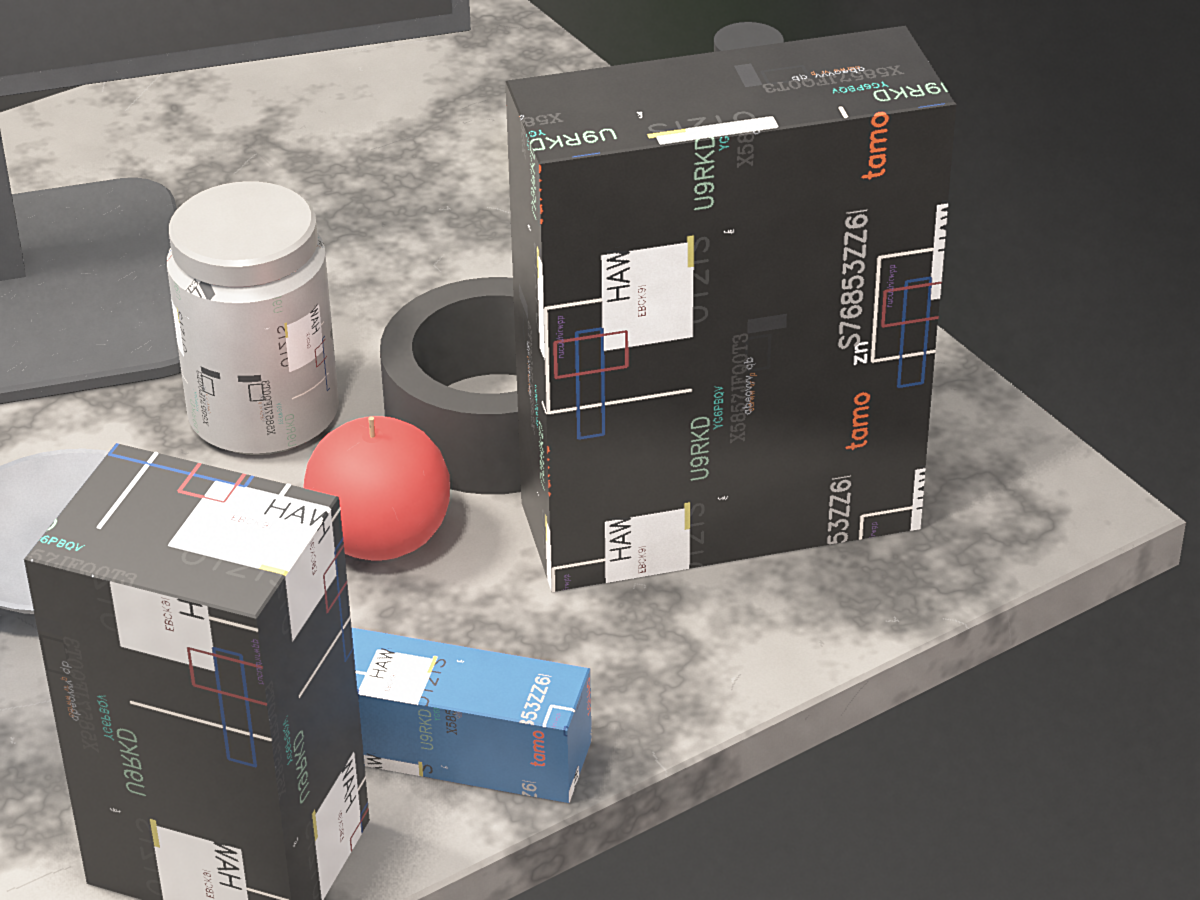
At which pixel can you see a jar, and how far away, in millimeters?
[252,317], 1237 millimeters

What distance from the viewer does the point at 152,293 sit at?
1380 mm

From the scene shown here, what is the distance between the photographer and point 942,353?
135.1 centimetres

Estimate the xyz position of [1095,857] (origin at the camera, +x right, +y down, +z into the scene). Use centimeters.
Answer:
(40.4, 33.2, 223.2)

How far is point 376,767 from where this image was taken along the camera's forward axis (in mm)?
1136

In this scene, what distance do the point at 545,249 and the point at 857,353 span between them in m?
0.157

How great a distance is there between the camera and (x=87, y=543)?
98.4 centimetres

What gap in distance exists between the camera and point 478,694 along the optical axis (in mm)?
1109

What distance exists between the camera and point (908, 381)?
46.89 inches

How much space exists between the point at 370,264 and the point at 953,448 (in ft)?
1.064

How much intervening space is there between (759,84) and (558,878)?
1.216 metres

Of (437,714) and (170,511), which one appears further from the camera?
(437,714)

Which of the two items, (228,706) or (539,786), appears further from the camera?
(539,786)

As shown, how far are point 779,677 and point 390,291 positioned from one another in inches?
13.29

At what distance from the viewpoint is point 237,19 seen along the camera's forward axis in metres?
1.319

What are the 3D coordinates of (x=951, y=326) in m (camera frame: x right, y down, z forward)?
(0.358, -0.126, 2.788)

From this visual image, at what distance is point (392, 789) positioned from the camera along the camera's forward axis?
1.128 meters

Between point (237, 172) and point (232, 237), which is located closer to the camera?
point (232, 237)
